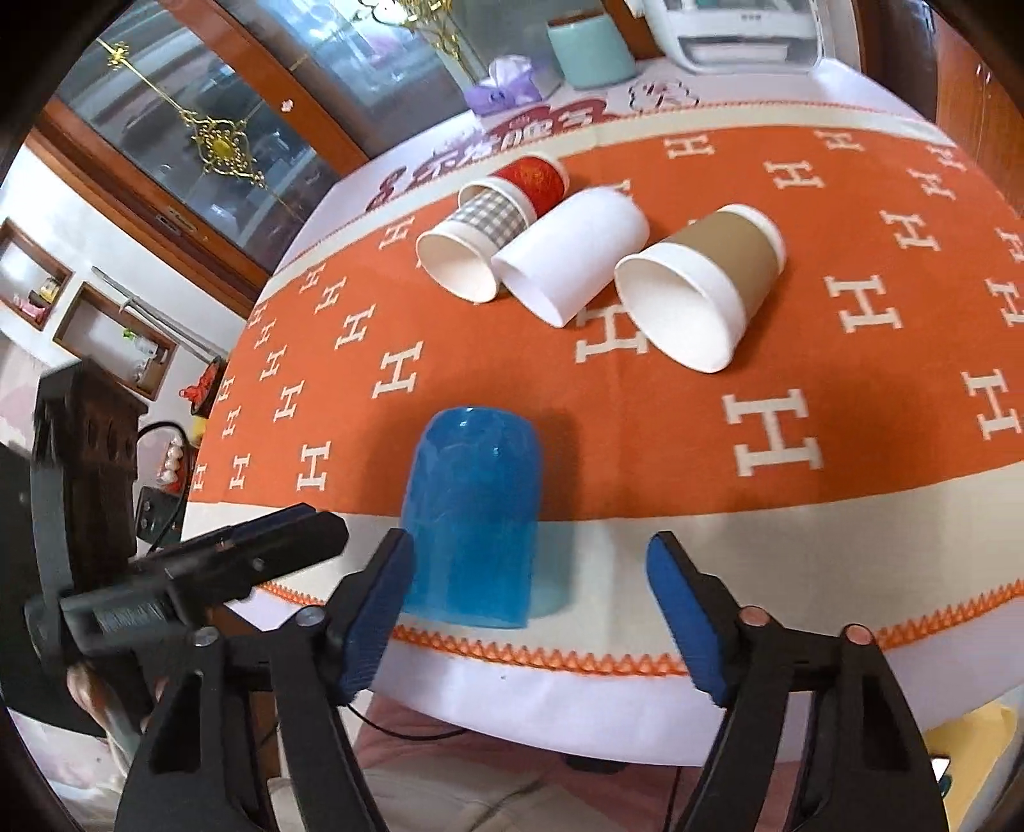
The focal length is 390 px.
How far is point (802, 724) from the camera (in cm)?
11.3
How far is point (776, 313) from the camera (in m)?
0.19
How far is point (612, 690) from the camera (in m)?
0.16
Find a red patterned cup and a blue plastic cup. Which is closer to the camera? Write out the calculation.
Red patterned cup: pixel (535, 180), depth: about 25.7 cm
Blue plastic cup: pixel (471, 507), depth: about 16.4 cm
Depths: 16.4 < 25.7
Closer: blue plastic cup
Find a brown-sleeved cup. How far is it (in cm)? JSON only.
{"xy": [691, 313], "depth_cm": 19.1}
